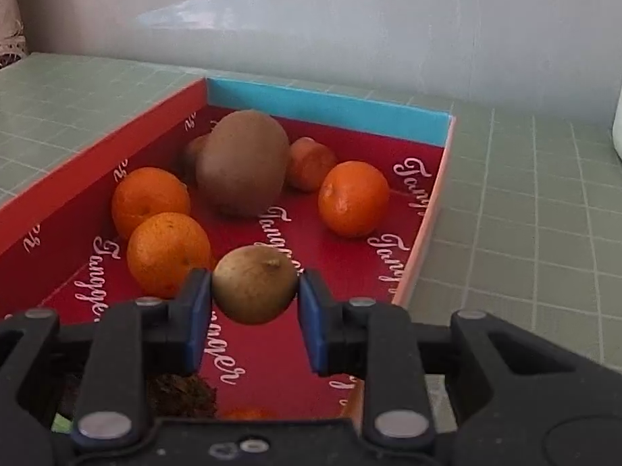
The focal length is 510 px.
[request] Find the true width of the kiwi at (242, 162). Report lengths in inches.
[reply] 1.9 inches, roughly.
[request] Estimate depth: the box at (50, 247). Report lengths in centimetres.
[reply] It's about 23.0 centimetres away.
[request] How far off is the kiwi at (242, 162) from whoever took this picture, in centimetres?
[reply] Roughly 26.6 centimetres from the viewpoint.
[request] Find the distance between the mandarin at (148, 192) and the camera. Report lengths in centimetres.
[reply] Looks like 24.6 centimetres.
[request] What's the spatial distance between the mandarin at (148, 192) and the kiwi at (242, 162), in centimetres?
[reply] Straight line: 5.2 centimetres.
